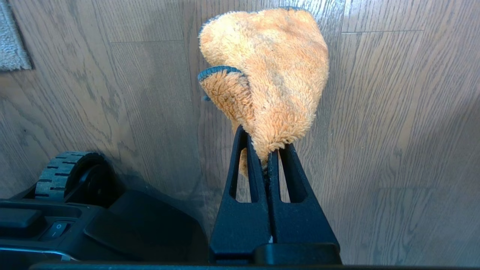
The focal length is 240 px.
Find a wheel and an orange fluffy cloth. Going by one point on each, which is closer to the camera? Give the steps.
Wheel: at (62, 176), depth ≈ 40.3 cm
Orange fluffy cloth: at (264, 46), depth ≈ 16.9 cm
Depths: 16.9 < 40.3
Closer: orange fluffy cloth
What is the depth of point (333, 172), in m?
0.504
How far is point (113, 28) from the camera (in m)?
0.397
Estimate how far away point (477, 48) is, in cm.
38.5
